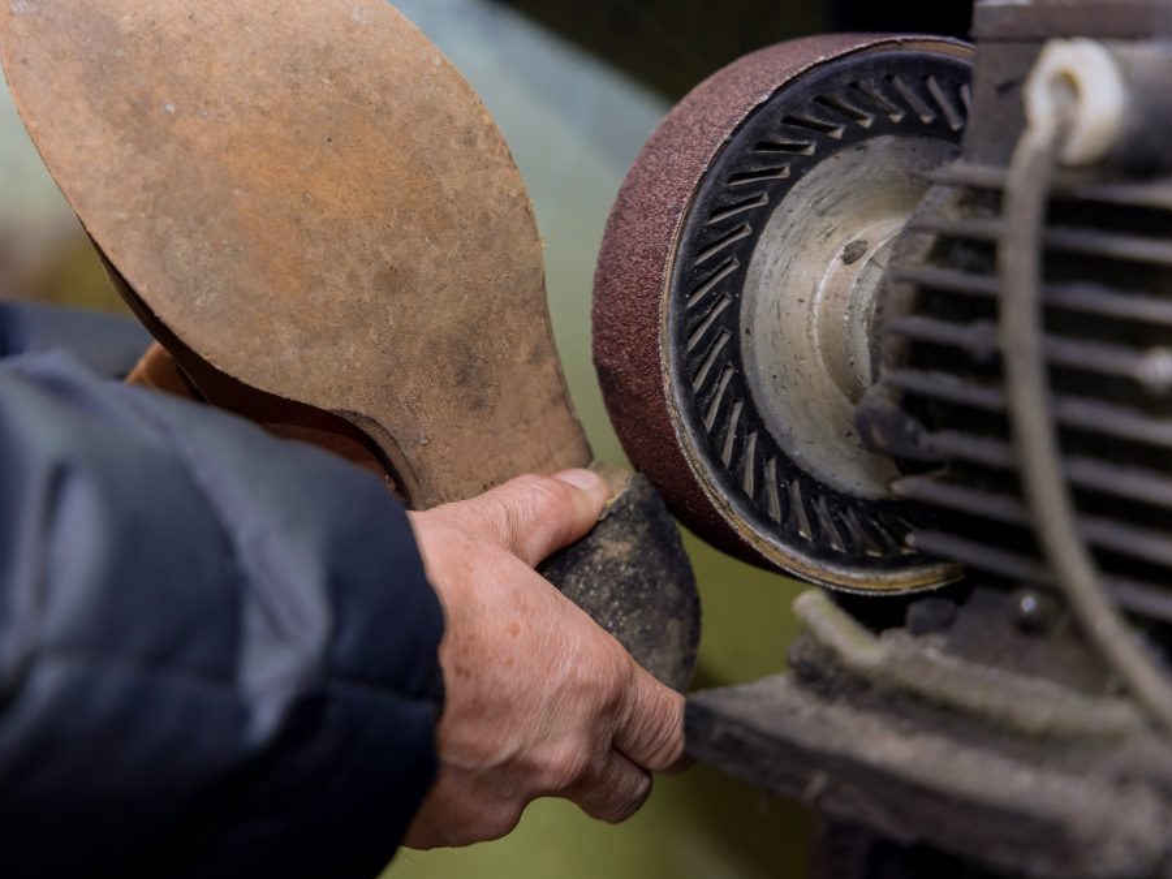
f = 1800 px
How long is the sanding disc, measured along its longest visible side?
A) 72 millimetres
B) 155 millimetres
B
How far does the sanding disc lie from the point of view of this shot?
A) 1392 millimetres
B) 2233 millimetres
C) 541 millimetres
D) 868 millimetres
C
